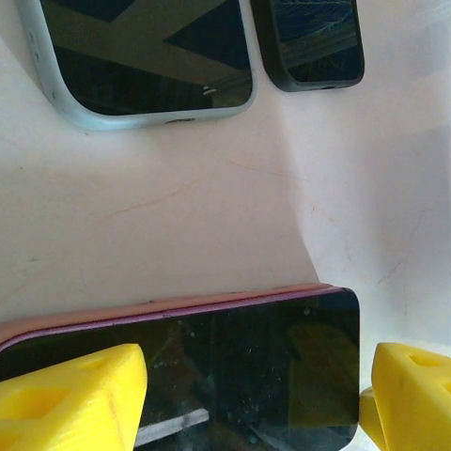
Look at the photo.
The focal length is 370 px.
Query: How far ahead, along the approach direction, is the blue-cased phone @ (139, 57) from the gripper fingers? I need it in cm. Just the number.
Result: 4.8
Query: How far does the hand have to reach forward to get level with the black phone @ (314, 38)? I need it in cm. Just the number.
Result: 12.0
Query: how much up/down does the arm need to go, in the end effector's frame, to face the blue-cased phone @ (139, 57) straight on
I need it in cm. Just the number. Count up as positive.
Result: 7.0
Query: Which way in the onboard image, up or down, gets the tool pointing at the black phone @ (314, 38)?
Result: up
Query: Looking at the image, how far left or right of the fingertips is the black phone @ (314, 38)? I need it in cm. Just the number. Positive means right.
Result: 2.6
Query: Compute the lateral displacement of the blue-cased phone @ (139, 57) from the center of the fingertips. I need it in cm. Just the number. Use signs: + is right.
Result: -3.5
